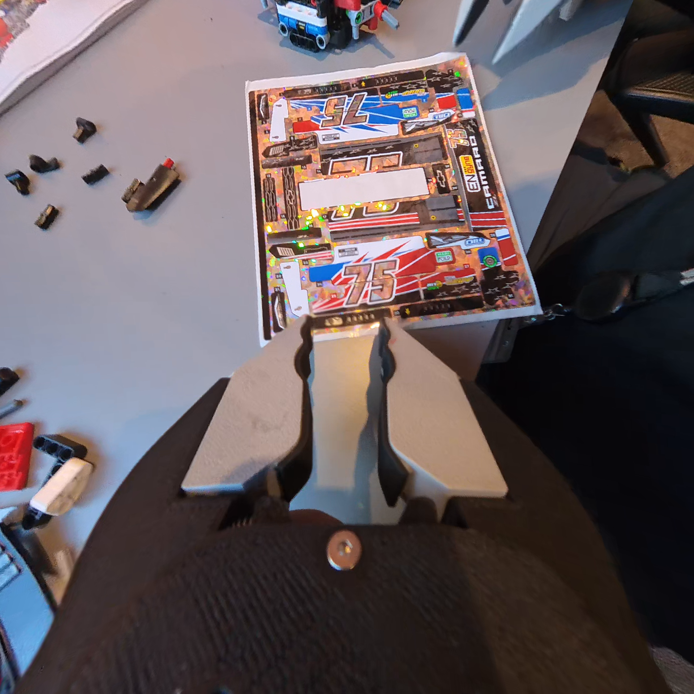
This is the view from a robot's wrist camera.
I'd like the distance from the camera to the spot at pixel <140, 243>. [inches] 7.3 in.
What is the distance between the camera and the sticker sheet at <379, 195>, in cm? 19.0 cm.
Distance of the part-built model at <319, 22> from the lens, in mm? 202 mm.
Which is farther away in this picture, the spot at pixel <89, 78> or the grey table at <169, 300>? The spot at pixel <89, 78>.
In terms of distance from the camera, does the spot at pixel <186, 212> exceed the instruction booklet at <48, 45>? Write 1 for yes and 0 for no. 0
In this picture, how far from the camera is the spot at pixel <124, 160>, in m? 0.201 m.
